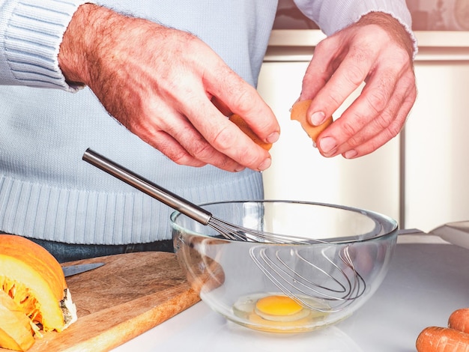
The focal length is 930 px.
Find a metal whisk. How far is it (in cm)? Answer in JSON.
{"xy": [262, 254], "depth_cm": 74.7}
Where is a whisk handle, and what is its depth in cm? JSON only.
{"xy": [148, 187], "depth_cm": 80.8}
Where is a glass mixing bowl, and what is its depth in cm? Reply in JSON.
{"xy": [285, 268], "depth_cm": 76.1}
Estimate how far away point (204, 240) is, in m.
0.77
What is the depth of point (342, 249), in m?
0.75
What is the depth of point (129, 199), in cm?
115.3
